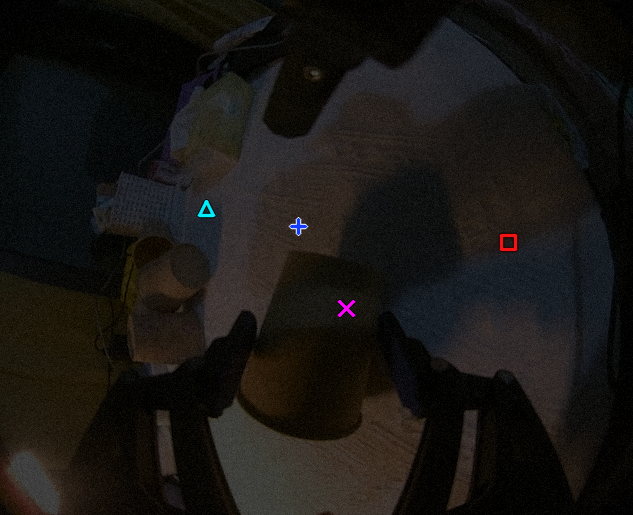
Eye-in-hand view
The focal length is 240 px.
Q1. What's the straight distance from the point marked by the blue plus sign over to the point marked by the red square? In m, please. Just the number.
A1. 0.144

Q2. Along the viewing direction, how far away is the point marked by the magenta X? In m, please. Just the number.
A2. 0.098

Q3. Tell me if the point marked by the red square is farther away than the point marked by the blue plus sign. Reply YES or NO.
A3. NO

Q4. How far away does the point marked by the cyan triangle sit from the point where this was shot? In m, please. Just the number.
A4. 0.290

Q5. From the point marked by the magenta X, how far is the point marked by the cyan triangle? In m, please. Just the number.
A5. 0.261

